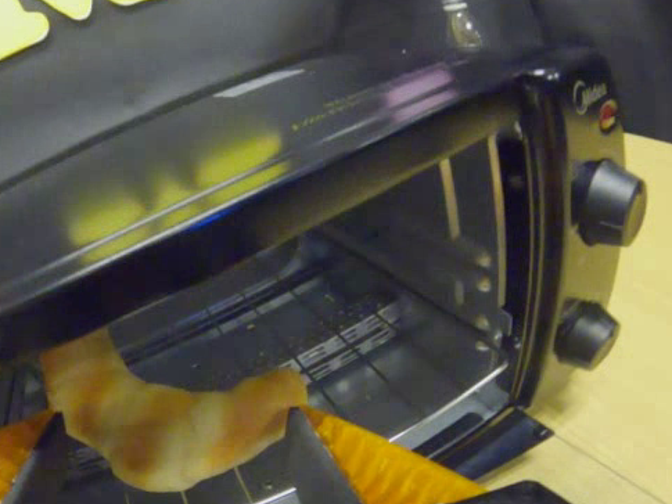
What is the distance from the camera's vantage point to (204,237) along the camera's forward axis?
86 mm

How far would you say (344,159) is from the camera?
0.318 feet

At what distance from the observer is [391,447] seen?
4.77 inches

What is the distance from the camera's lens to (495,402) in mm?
207

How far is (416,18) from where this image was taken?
26.68 inches

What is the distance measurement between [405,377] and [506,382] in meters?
0.057

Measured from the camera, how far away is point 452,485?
0.326ft

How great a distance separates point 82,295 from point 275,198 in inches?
1.80

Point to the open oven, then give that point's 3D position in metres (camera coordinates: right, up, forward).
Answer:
[251, 195], at (-0.017, 0.013, 0.089)

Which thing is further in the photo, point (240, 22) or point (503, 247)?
point (240, 22)

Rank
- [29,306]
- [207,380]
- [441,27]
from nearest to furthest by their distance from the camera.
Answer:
1. [29,306]
2. [207,380]
3. [441,27]

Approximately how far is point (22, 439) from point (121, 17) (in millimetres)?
580

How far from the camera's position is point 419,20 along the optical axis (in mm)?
681

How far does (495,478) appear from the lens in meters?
0.178

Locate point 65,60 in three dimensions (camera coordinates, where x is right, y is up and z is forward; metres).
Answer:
(-0.319, 0.286, 0.437)

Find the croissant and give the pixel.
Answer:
(168,424)

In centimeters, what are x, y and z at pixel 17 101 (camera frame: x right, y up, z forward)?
(-38.0, 22.3, 41.8)

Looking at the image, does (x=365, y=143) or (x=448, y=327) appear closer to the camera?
(x=365, y=143)

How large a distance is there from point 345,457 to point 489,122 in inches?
4.54
